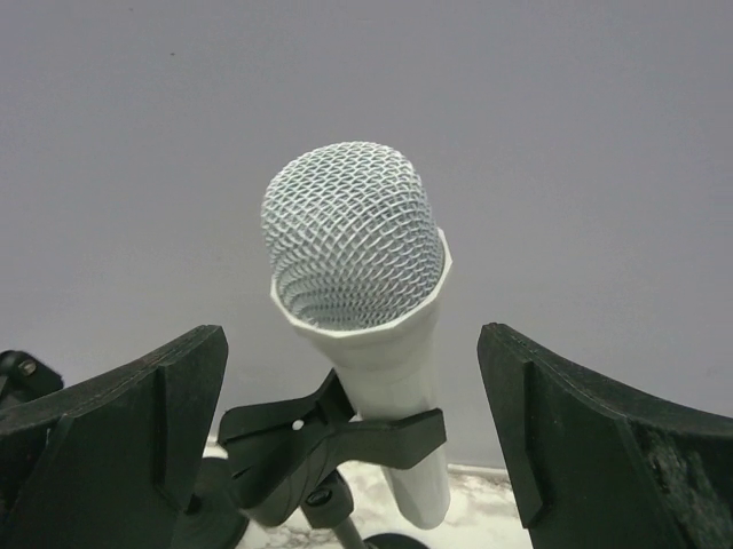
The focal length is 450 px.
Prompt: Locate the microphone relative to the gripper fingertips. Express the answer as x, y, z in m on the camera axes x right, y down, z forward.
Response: 0.004, -0.026, -0.051

